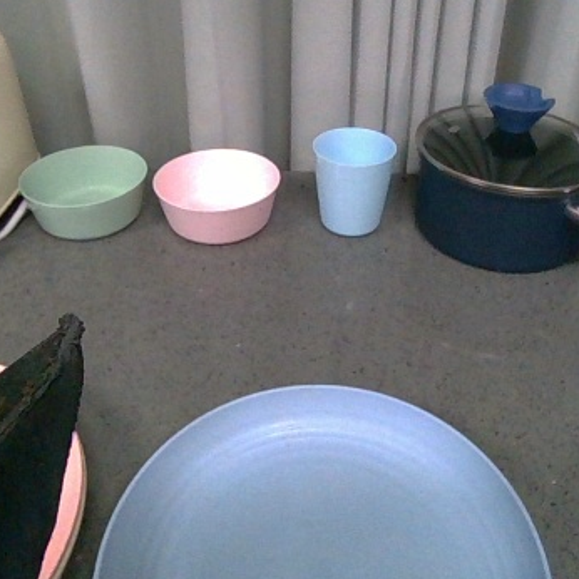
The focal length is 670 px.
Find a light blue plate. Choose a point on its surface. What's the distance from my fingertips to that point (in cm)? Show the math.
Where the fingertips would meet: pixel (352, 348), depth: about 10.0 cm
Light blue plate: pixel (297, 487), depth: about 38.7 cm
Ahead = object depth - fingertip depth = 38.7 - 10.0 = 28.7 cm
Right of the fingertips: about -1.0 cm
Down from the fingertips: about 14.6 cm
Total distance = sqrt(ahead^2 + right^2 + down^2) = sqrt(28.7^2 + (-1.0)^2 + 14.6^2) = 32.2 cm
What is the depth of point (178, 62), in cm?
68.0
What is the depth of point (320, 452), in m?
0.406
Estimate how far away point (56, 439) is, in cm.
8.9
